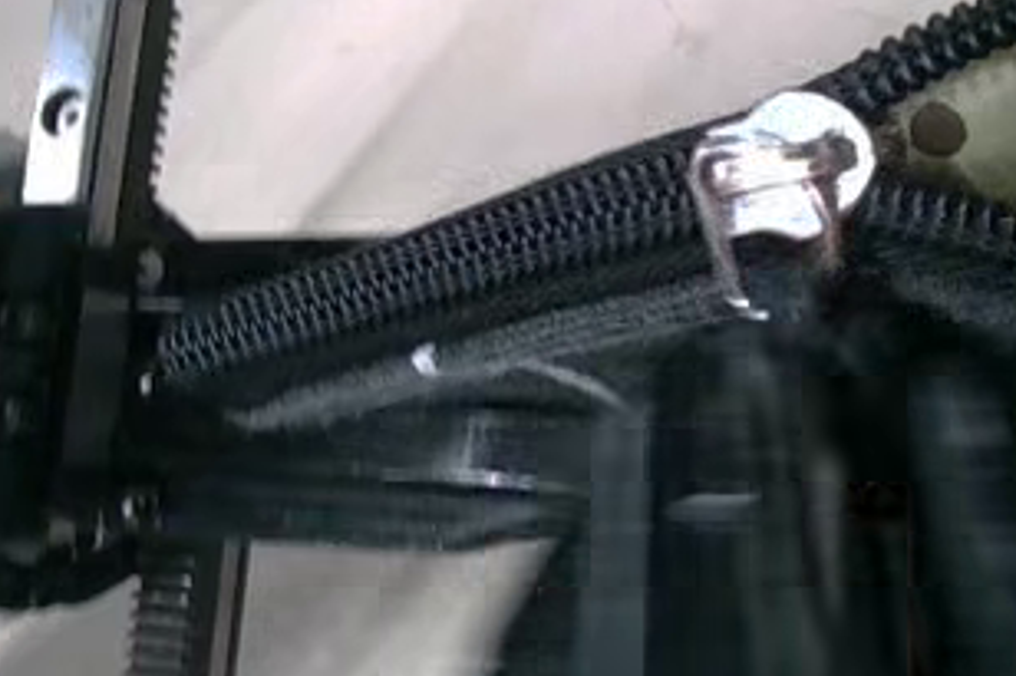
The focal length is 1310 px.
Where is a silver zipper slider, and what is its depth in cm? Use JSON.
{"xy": [780, 169], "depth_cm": 8.1}
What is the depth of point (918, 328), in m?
0.082
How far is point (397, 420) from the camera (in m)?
0.114
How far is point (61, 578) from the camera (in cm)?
15.1
